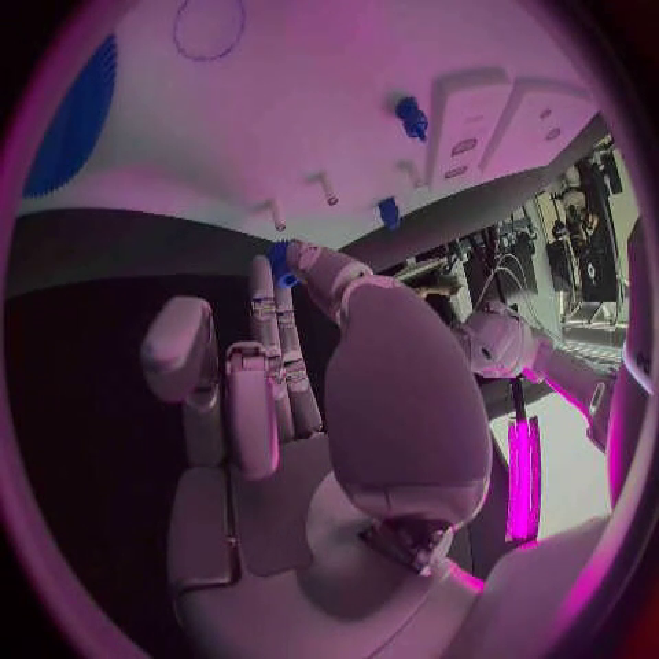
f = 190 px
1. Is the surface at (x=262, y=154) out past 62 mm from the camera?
yes
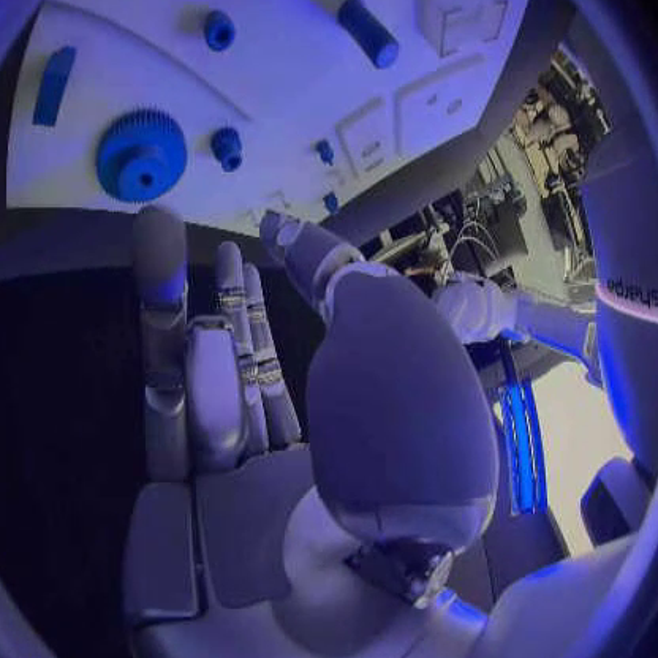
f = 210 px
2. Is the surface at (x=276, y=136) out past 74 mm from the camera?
yes
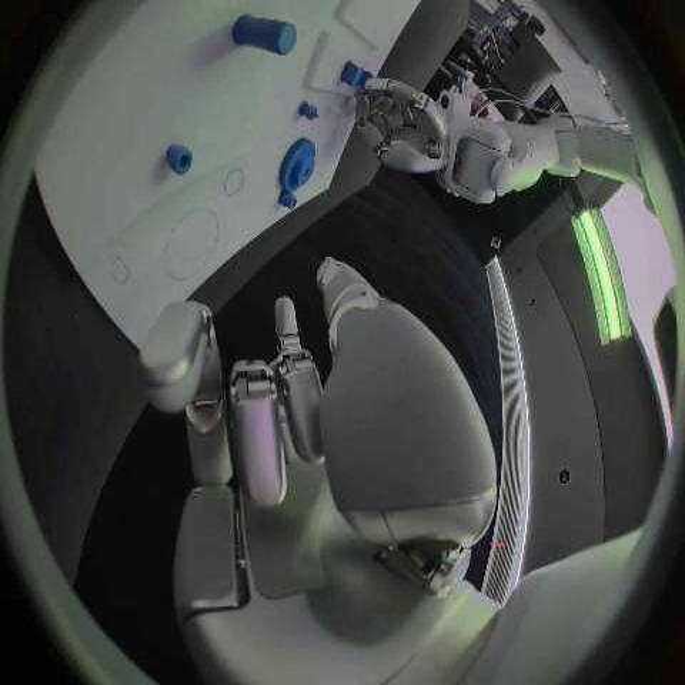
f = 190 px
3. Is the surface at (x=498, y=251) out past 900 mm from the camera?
yes
